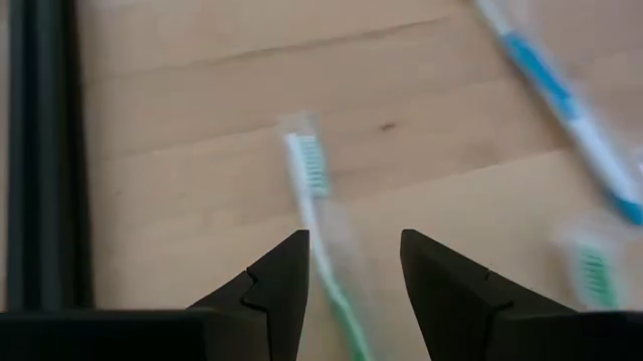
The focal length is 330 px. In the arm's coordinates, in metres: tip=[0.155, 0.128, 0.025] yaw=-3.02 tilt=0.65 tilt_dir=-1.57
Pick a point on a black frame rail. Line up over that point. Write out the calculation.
Black frame rail: pixel (45, 150)
Going straight down, the gripper lands at: (341, 249)
Gap right in the image ≈ -0.124 m
Gap up in the image ≈ 0.039 m
Image right, in the arm's axes = (cos(yaw), sin(yaw)) = (cos(-3.02), sin(-3.02)) = (-0.993, -0.121)
Image up, in the arm's axes = (-sin(yaw), cos(yaw)) = (0.121, -0.993)
Move = gap right · image right + gap up · image up = -0.124 · (-0.993, -0.121) + 0.039 · (0.121, -0.993) = (0.128, -0.024) m
New position = tip + move = (0.155, 0.128) + (0.128, -0.024) = (0.283, 0.104) m
Length of the move = √(0.128² + (-0.024)²) = 0.130 m
Lined up already (within 0.02 m)? 0.130 ≥ 0.02, so no
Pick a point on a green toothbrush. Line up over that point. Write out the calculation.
Green toothbrush: pixel (312, 191)
Going straight down, the gripper lands at: (341, 249)
Gap right in the image ≈ -0.012 m
Gap up in the image ≈ 0.026 m
Image right, in the arm's axes = (cos(yaw), sin(yaw)) = (cos(-3.02), sin(-3.02)) = (-0.993, -0.121)
Image up, in the arm's axes = (-sin(yaw), cos(yaw)) = (0.121, -0.993)
Move = gap right · image right + gap up · image up = -0.012 · (-0.993, -0.121) + 0.026 · (0.121, -0.993) = (0.015, -0.024) m
New position = tip + move = (0.155, 0.128) + (0.015, -0.024) = (0.170, 0.104) m
Length of the move = √(0.015² + (-0.024)²) = 0.028 m
Lined up already (within 0.02 m)? 0.028 ≥ 0.02, so no
